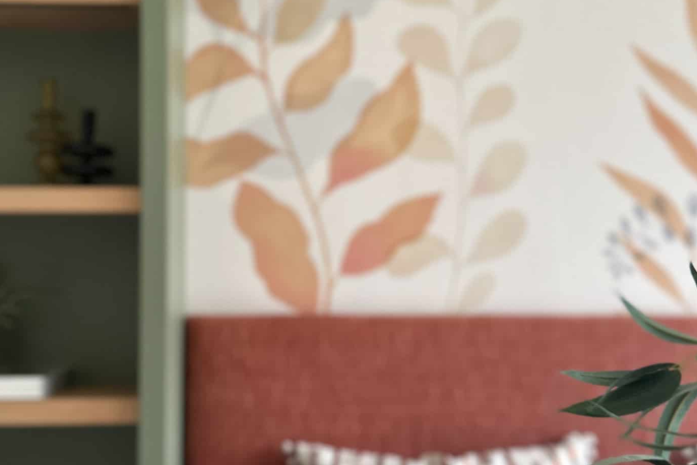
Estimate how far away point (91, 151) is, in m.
2.09
